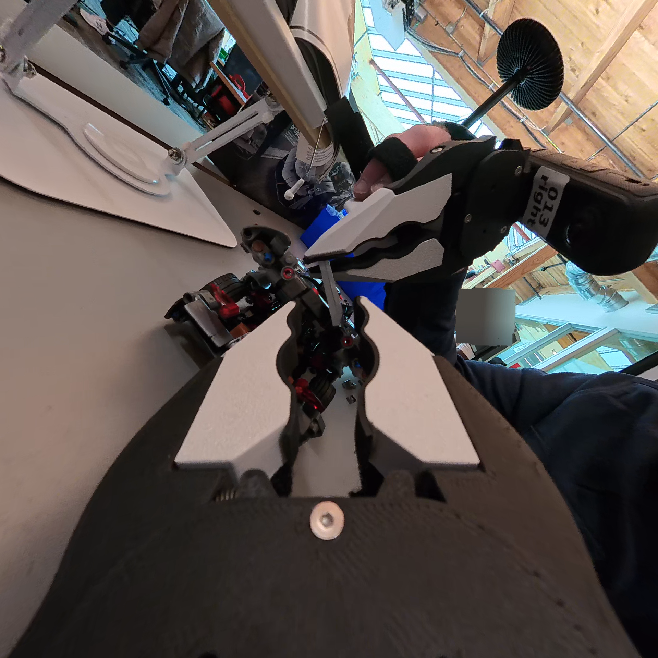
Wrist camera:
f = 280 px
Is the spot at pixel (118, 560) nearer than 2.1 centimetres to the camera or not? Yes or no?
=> No.
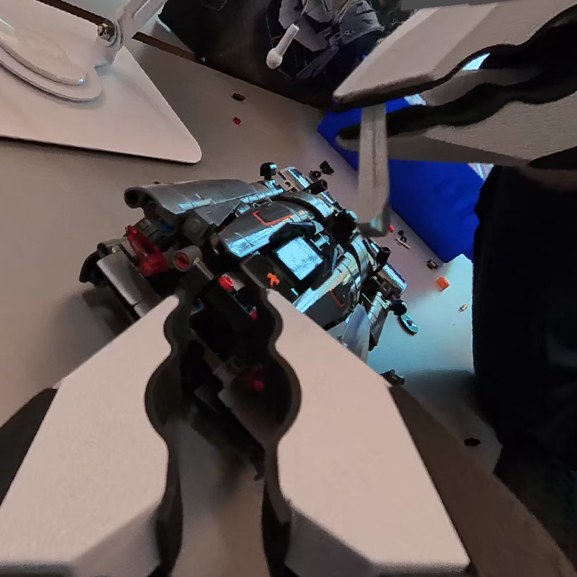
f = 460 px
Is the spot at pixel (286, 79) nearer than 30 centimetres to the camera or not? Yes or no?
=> No.
